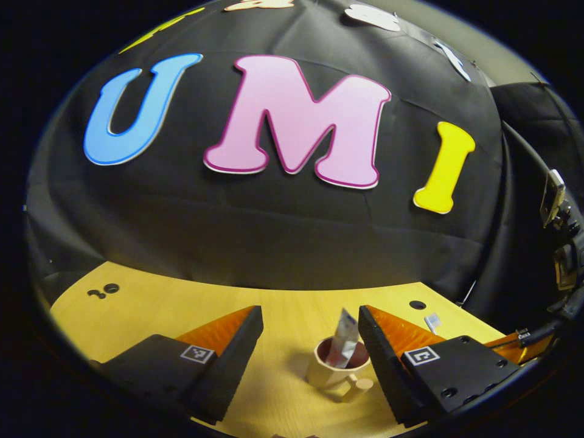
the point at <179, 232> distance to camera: 0.390 m
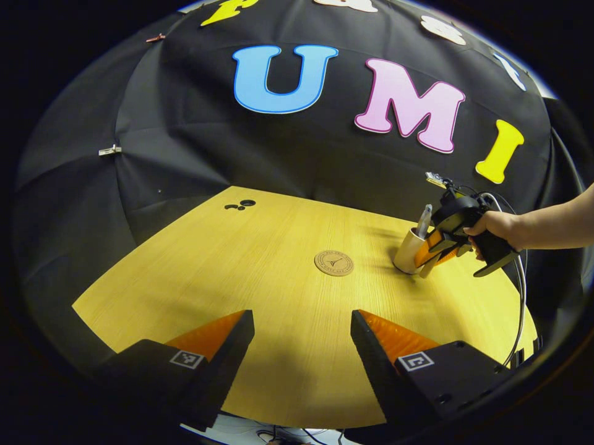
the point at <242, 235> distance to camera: 0.481 m
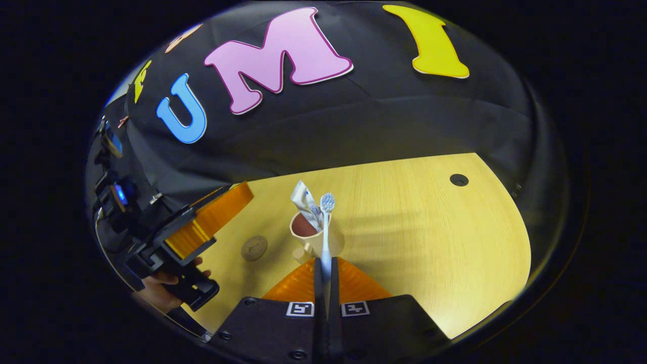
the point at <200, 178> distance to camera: 0.711 m
